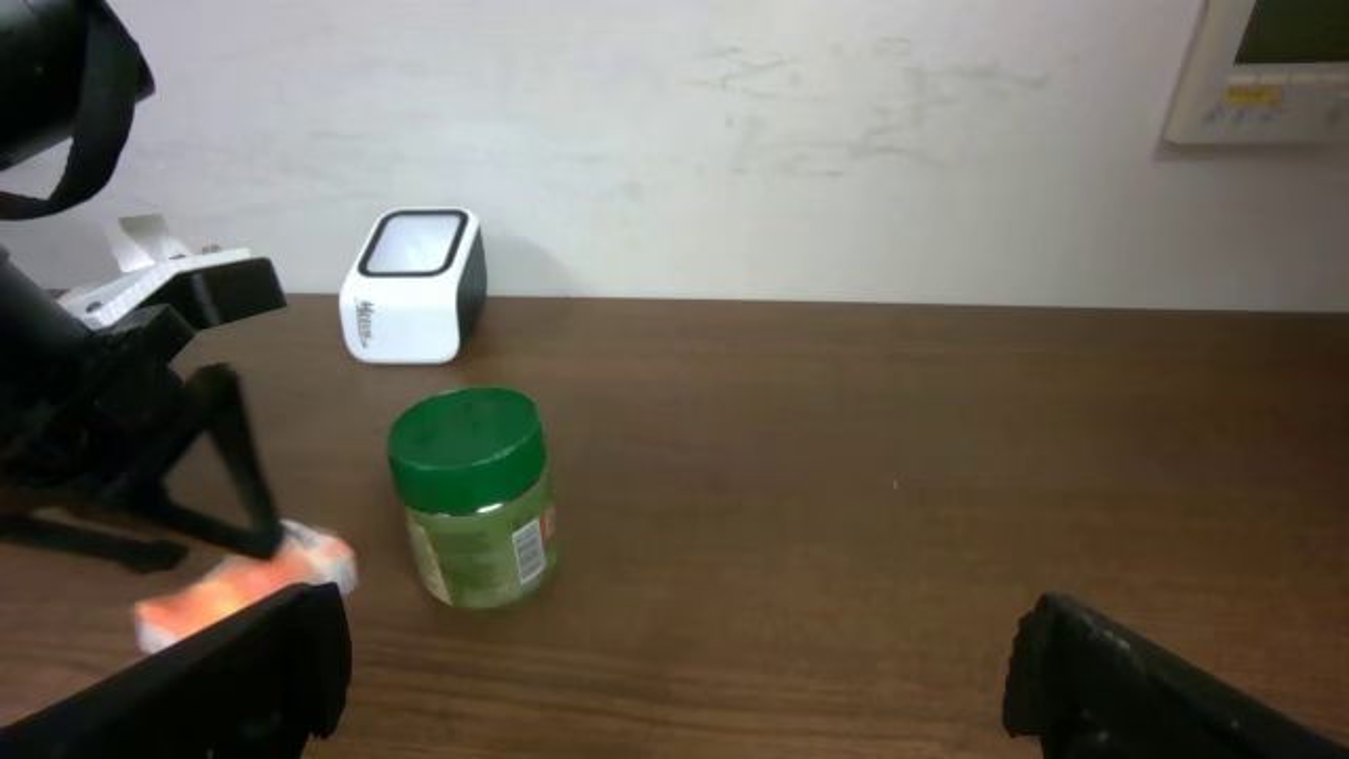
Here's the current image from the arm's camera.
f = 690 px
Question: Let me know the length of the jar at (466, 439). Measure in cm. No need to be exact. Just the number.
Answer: 10

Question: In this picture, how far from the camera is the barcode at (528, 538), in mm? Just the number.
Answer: 304

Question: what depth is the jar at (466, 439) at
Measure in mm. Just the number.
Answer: 289

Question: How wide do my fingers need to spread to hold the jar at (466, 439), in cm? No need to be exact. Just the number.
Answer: 6

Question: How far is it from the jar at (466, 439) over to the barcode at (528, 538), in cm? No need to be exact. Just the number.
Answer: 5

